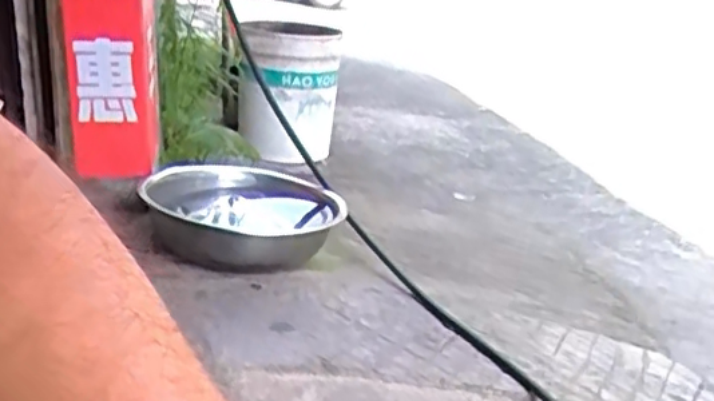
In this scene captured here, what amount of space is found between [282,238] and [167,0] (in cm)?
85.7

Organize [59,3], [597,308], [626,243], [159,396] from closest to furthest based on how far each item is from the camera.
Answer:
[159,396], [59,3], [597,308], [626,243]

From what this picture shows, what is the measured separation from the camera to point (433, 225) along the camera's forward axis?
1759 millimetres

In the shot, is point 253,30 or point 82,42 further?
point 253,30

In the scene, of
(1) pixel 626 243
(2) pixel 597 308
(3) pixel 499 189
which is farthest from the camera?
(3) pixel 499 189

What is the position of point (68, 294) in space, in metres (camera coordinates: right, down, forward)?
(-0.077, 0.025, 0.203)

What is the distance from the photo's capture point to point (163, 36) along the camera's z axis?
6.137ft

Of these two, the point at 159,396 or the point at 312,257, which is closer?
the point at 159,396

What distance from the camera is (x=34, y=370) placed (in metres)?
0.19

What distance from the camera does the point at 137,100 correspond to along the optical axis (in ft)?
4.46

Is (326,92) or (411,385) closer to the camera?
(411,385)

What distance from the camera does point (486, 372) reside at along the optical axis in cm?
108.5

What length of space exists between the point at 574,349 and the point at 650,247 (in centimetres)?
85.5

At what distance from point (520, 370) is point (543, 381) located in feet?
0.12

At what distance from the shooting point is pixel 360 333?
3.707 feet

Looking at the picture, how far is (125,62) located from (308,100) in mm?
826

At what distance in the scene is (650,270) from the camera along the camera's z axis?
1.86 meters

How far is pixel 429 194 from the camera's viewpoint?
211.9 centimetres

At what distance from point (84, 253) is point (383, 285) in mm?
1100

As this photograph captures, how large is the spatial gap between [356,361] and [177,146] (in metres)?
0.81

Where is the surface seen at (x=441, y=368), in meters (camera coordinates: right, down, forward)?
(0.119, 0.235, 1.069)

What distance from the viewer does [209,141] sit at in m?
1.65

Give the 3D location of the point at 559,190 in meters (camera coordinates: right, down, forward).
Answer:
(0.575, -0.028, 2.168)
